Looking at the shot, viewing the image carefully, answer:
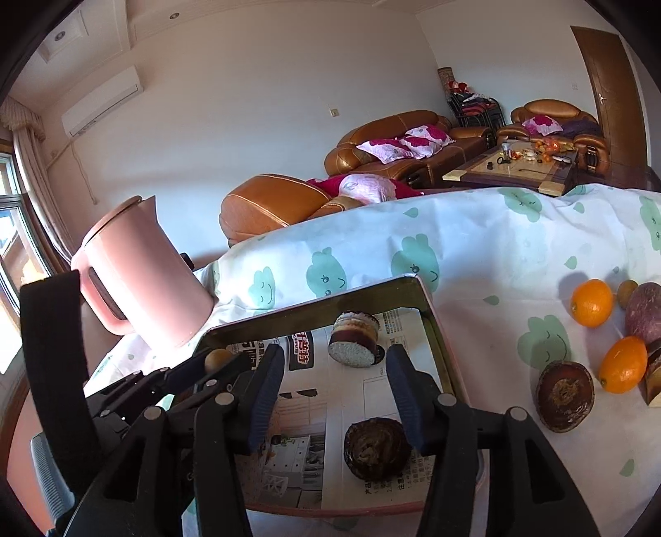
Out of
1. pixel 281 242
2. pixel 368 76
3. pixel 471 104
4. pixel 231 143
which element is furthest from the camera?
pixel 471 104

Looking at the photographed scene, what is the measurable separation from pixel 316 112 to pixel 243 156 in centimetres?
92.5

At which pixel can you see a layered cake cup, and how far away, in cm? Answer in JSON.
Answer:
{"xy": [355, 341], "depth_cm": 16.9}

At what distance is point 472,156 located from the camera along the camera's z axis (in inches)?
87.66

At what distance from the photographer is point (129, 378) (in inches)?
5.14

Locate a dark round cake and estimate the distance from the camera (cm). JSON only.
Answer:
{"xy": [374, 448], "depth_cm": 11.0}

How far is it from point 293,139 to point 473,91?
3.038 meters

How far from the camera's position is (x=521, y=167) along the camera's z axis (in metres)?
1.121

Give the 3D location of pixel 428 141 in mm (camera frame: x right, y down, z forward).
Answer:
(993, -1505, 2223)

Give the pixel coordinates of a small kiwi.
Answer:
(627, 292)

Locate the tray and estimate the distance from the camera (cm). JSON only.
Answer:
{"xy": [314, 308], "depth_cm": 20.5}

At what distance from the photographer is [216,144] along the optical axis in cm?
186.3

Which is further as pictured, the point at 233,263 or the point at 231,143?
the point at 231,143

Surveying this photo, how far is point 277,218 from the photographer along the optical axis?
1.075 metres

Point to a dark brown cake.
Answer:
(565, 397)

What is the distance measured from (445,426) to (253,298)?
0.951 feet

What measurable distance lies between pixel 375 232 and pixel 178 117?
2.425m

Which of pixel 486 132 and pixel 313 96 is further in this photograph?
pixel 486 132

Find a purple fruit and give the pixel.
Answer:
[645,314]

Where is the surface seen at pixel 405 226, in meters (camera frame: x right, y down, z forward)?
(0.066, -0.054, 0.223)

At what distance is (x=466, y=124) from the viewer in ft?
9.238

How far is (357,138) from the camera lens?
7.471 ft

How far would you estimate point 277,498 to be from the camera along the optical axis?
117mm
